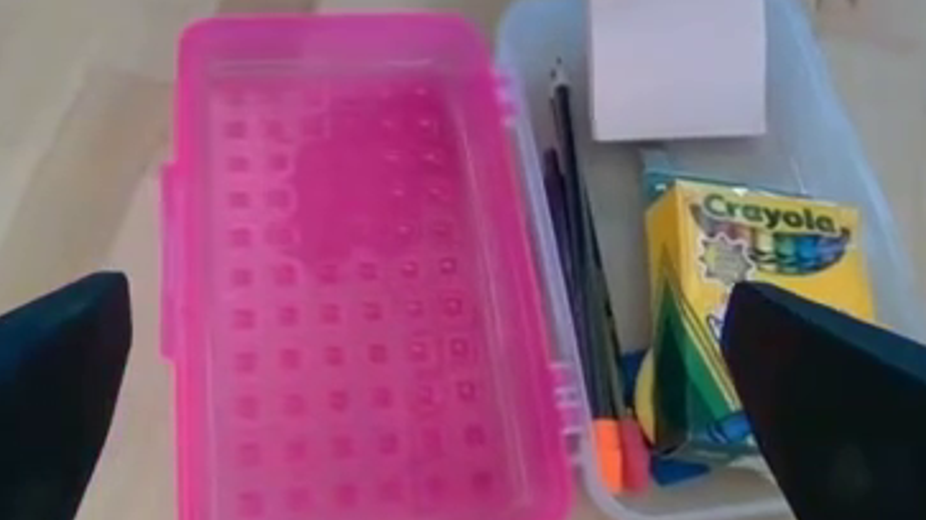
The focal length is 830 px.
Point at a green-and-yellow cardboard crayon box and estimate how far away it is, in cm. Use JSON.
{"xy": [730, 233], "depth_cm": 30.0}
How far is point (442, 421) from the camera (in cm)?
31.5
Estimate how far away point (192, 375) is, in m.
0.32
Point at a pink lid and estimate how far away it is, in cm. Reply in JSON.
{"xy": [355, 312], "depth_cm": 33.3}
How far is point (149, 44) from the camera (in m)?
0.40
